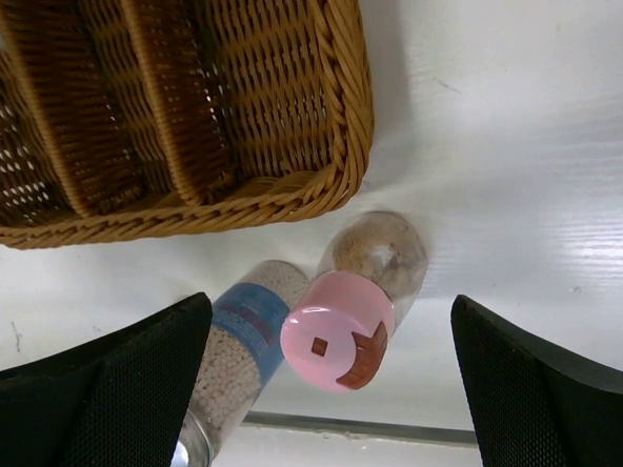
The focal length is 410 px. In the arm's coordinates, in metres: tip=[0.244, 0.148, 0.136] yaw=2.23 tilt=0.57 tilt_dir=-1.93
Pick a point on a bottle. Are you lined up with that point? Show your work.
Bottle: at (242, 358)
Where the gripper would land: (400, 208)
Error right in the image ≈ -0.062 m
Error up in the image ≈ -0.062 m
Image right, in the arm's axes = (cos(yaw), sin(yaw)) = (cos(2.23), sin(2.23)) = (-0.612, 0.790)
Image up, in the arm's axes = (-sin(yaw), cos(yaw)) = (-0.790, -0.612)
Move = error right × image right + error up × image up = -0.062 × (-0.612, 0.790) + (-0.062) × (-0.790, -0.612) = (0.087, -0.011) m
Target = tip + move = (0.244, 0.148) + (0.087, -0.011) = (0.331, 0.137) m
Distance to move = √(0.087² + (-0.011)²) = 0.088 m
Lined up (within 0.02 m)? 0.088 ≥ 0.02, so no
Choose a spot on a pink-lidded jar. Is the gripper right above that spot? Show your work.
Pink-lidded jar: at (363, 289)
Where the gripper would land: (400, 208)
Error right in the image ≈ 0.002 m
Error up in the image ≈ -0.013 m
Image right, in the arm's axes = (cos(yaw), sin(yaw)) = (cos(2.23), sin(2.23)) = (-0.612, 0.790)
Image up, in the arm's axes = (-sin(yaw), cos(yaw)) = (-0.790, -0.612)
Move = error right × image right + error up × image up = 0.002 × (-0.612, 0.790) + (-0.013) × (-0.790, -0.612) = (0.009, 0.010) m
Target = tip + move = (0.244, 0.148) + (0.009, 0.010) = (0.253, 0.158) m
Distance to move = √(0.009² + 0.010²) = 0.013 m
Lined up (within 0.02 m)? 0.013 < 0.02, so yes
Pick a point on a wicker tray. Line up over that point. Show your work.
Wicker tray: at (160, 118)
Where the gripper would land: (400, 208)
Error right in the image ≈ -0.113 m
Error up in the image ≈ 0.056 m
Image right, in the arm's axes = (cos(yaw), sin(yaw)) = (cos(2.23), sin(2.23)) = (-0.612, 0.790)
Image up, in the arm's axes = (-sin(yaw), cos(yaw)) = (-0.790, -0.612)
Move = error right × image right + error up × image up = -0.113 × (-0.612, 0.790) + 0.056 × (-0.790, -0.612) = (0.025, -0.124) m
Target = tip + move = (0.244, 0.148) + (0.025, -0.124) = (0.269, 0.024) m
Distance to move = √(0.025² + (-0.124)²) = 0.126 m
Already lined up (within 0.02 m)? 0.126 ≥ 0.02, so no
